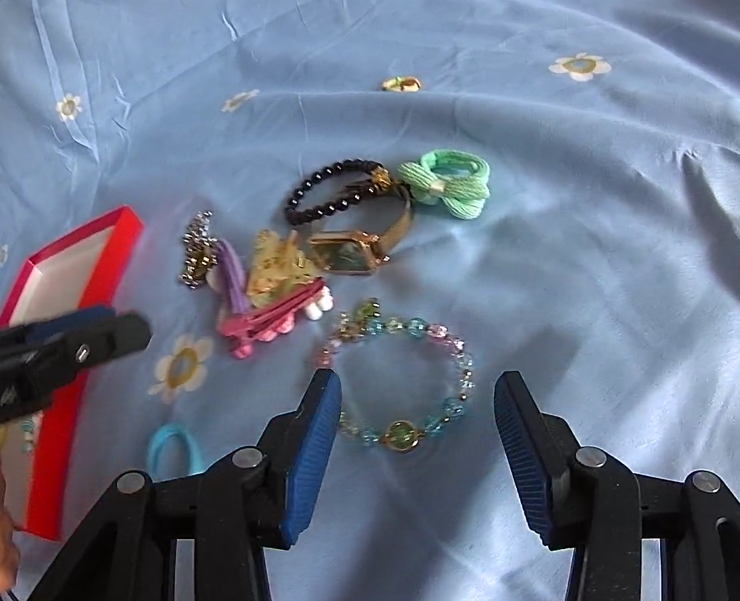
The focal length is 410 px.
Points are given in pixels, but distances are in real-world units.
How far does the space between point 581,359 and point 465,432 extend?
47 mm

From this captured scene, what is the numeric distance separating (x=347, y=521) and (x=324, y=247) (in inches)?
4.95

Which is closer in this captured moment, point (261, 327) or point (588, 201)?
point (588, 201)

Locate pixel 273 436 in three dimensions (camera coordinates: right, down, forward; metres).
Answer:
(-0.023, 0.032, 0.091)

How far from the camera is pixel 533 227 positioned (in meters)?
0.173

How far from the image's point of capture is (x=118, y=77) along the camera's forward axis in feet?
1.461

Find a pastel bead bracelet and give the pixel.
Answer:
[405,383]

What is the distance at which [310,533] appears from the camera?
0.424 feet

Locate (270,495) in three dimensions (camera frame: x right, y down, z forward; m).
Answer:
(-0.021, 0.039, 0.074)

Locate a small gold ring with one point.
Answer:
[402, 85]

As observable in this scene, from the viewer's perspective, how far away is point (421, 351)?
160 millimetres

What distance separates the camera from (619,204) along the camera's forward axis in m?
0.158

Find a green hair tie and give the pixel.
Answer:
(449, 184)

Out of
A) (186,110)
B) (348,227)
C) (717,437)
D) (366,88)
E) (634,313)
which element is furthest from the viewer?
(186,110)

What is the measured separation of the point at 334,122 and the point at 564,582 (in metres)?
0.295

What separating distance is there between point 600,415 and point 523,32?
1.102 feet

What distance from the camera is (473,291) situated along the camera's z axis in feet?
0.548

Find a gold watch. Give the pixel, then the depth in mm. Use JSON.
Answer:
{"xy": [362, 250], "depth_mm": 191}

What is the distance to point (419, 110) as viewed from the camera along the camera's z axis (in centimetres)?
23.6

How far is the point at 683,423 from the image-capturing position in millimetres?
99

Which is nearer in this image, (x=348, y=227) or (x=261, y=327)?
(x=261, y=327)
